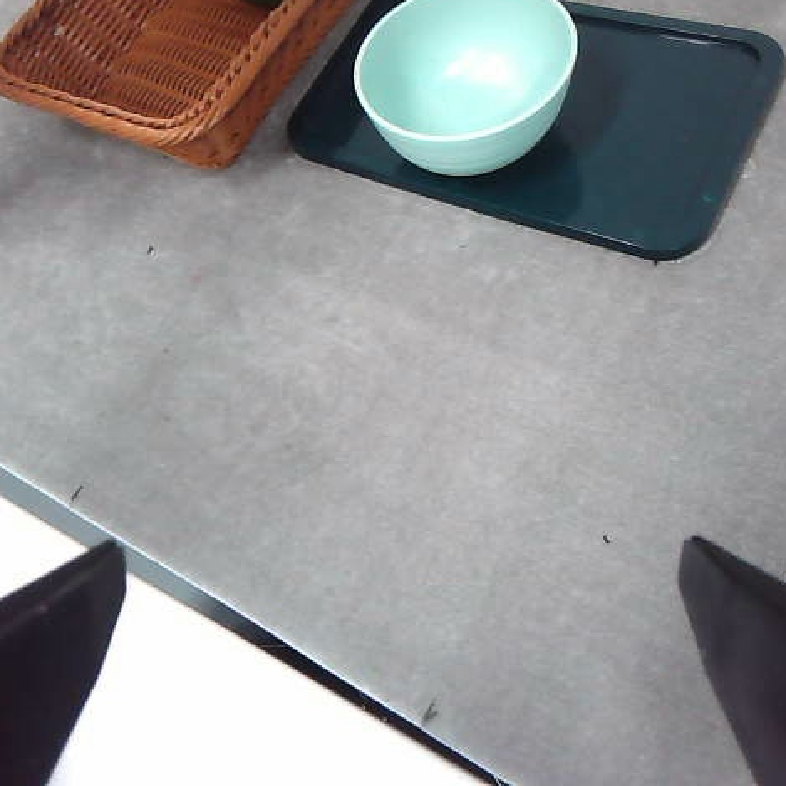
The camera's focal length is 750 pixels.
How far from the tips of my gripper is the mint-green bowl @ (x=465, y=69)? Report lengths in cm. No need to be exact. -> About 40 cm.
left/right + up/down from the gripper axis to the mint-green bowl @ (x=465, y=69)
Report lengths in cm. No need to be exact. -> Right: 4 cm; up: 8 cm.
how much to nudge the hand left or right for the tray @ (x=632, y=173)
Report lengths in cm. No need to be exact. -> Right: 13 cm.
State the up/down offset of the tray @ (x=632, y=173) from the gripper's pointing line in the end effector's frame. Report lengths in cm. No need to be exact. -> Up: 3 cm.
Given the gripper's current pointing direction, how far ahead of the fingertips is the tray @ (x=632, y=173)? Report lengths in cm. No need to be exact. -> About 33 cm.
